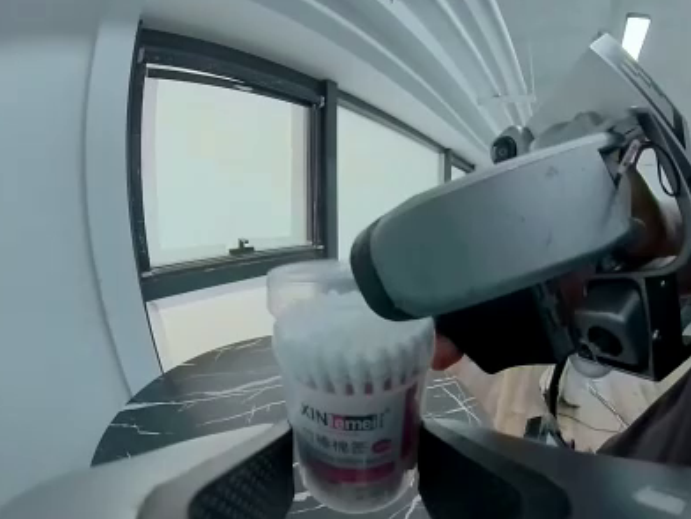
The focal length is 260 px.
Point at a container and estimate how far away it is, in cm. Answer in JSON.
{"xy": [358, 413], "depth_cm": 7.3}
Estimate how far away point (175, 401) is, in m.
0.508
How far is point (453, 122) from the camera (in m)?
1.866
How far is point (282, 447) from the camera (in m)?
0.080
